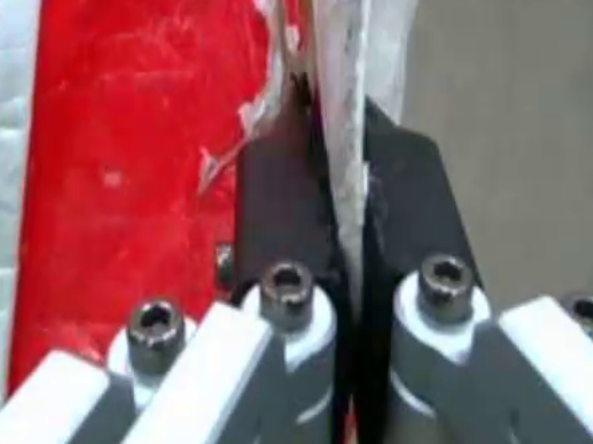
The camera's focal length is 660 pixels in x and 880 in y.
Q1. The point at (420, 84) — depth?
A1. Somewhere near 599mm.

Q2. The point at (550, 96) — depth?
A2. Somewhere near 621mm.

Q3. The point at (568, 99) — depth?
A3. Somewhere near 622mm.

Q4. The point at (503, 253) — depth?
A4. Somewhere near 526mm.

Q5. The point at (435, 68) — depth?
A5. Somewhere near 614mm.

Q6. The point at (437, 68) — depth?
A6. Somewhere near 614mm.

